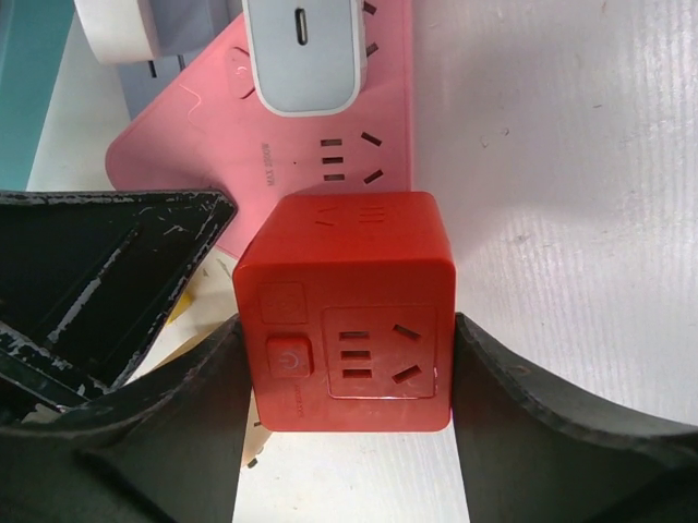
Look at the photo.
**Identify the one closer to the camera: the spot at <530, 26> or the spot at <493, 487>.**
the spot at <493, 487>

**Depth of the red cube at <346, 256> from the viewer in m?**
roughly 0.116 metres

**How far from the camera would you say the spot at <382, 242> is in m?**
roughly 0.123 metres

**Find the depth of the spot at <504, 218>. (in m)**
roughly 0.189 metres

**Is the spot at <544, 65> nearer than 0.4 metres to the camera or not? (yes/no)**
yes

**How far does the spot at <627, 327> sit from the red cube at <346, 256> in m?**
roughly 0.137 metres

